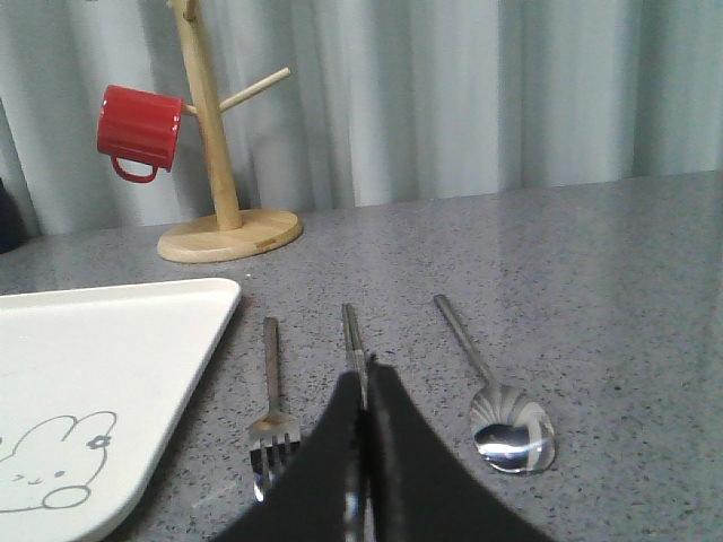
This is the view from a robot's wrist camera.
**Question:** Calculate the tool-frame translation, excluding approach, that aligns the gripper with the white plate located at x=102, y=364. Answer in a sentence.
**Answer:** To center the white plate located at x=102, y=364 on the tool axis, the gripper moves 16.9 cm left and 12.0 cm down.

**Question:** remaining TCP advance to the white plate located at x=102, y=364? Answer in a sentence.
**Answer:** Depth-wise, along the approach, the white plate lies in front of the fingers by 21.4 cm.

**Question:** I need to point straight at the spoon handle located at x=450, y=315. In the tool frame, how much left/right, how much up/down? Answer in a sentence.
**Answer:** In the gripper's own frame, pointing the fingers straight at the spoon handle located at x=450, y=315 calls for a shift of 5.8 cm right and 9.9 cm down.

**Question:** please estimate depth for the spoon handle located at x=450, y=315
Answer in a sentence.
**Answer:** The camera is separated from the spoon handle located at x=450, y=315 by 37.8 cm.

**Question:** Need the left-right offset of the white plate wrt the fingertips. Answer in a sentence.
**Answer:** Laterally, the white plate lies away from the gripper tips by 16.9 cm left.

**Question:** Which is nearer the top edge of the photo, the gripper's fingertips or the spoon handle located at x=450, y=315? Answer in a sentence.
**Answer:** The spoon handle located at x=450, y=315 is nearer the top of the photo than the gripper's fingertips.

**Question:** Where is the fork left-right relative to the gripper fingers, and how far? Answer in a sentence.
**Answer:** The lateral move that lines the hand up with the fork is 4.2 cm left.

